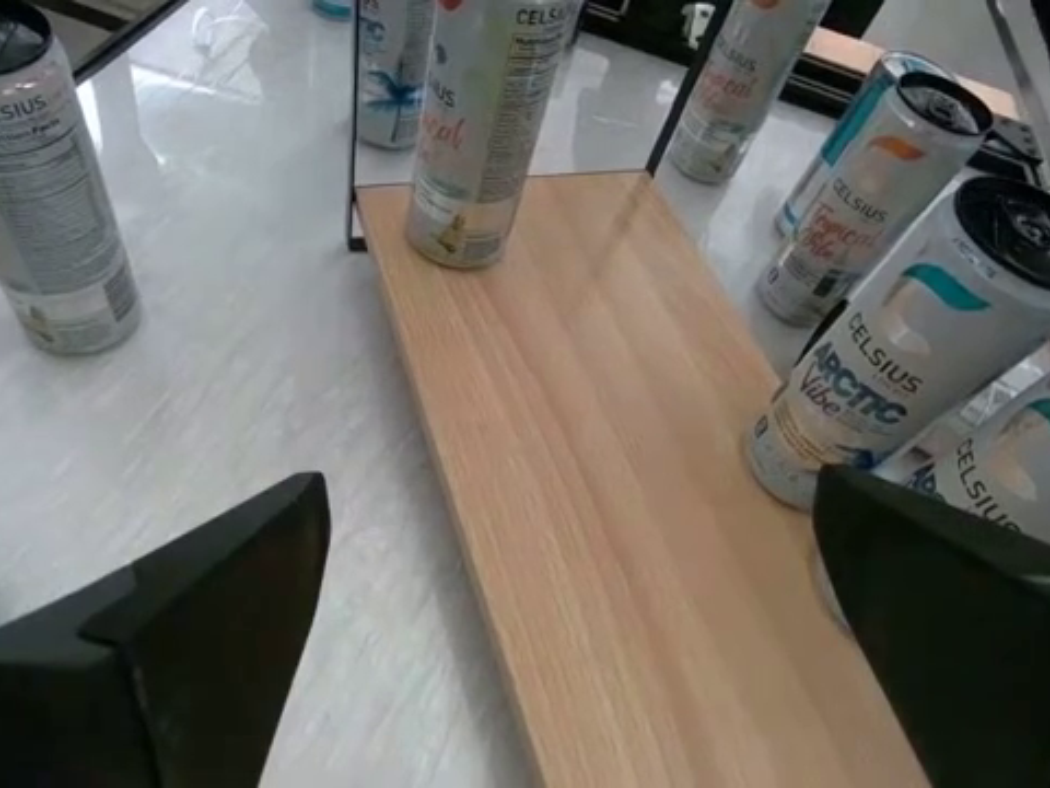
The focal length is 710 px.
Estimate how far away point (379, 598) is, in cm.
31.7
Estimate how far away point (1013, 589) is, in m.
0.070
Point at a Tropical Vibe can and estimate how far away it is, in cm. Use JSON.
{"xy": [915, 143], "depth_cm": 37.0}
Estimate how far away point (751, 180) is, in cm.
56.9
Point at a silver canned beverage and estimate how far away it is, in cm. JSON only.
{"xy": [497, 36], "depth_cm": 27.3}
